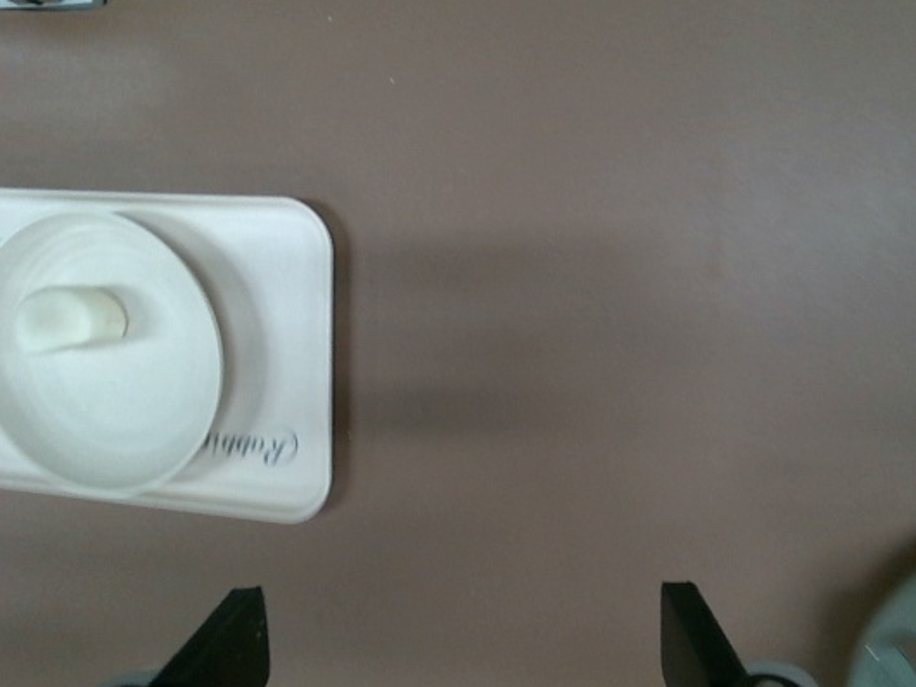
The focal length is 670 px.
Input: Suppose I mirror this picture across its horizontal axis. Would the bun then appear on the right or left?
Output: Left
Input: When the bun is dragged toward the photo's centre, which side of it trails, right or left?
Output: Left
